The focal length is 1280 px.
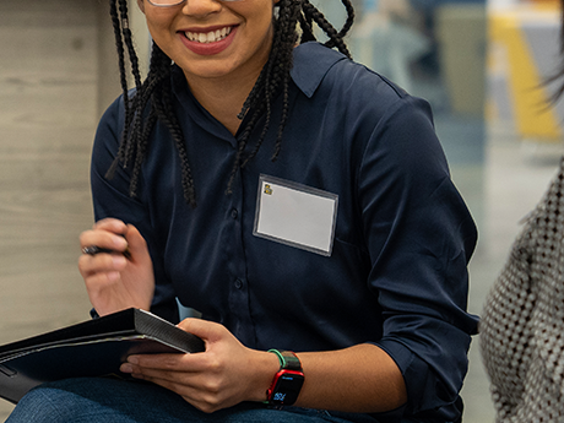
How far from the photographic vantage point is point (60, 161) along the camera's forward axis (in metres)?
2.49

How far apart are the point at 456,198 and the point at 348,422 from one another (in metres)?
0.26

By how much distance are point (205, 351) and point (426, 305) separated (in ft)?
0.82

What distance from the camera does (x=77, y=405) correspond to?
4.19ft

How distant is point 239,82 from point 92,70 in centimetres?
104

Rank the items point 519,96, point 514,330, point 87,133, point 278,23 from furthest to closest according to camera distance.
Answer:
point 519,96
point 87,133
point 278,23
point 514,330

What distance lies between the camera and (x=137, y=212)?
1584 millimetres

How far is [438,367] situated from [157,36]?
0.49 m

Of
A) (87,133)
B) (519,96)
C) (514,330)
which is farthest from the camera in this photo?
(519,96)

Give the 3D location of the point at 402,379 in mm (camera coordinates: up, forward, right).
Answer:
(-173, 1364, 121)

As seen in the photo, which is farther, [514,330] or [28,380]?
[28,380]

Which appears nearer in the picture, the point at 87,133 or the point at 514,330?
the point at 514,330

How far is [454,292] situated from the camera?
1.43 m

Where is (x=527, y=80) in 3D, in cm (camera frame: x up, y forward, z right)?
(88, 901, 162)

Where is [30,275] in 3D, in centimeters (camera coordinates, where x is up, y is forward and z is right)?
(-13, 249, -49)

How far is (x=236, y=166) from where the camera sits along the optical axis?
1.49m

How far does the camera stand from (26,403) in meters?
1.30

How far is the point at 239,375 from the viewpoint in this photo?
4.23 ft

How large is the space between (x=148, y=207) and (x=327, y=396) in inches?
14.7

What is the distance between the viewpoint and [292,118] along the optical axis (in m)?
1.48

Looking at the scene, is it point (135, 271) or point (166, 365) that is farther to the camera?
point (135, 271)

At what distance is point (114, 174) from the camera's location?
1581mm

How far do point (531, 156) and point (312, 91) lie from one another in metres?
7.71
